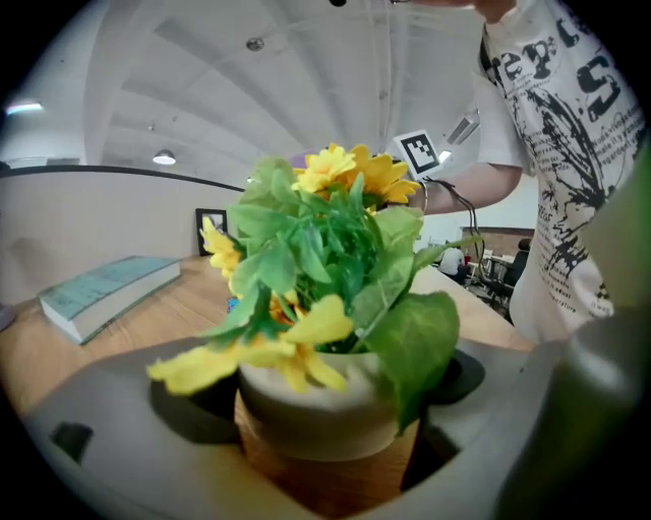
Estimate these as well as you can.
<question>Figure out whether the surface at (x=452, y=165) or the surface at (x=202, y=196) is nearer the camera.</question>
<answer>surface at (x=202, y=196)</answer>
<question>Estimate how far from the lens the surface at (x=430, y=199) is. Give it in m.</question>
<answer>0.19</answer>
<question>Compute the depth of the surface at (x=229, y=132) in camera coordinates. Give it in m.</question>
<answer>3.09</answer>
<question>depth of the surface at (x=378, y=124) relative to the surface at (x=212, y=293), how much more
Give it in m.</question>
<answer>2.59</answer>
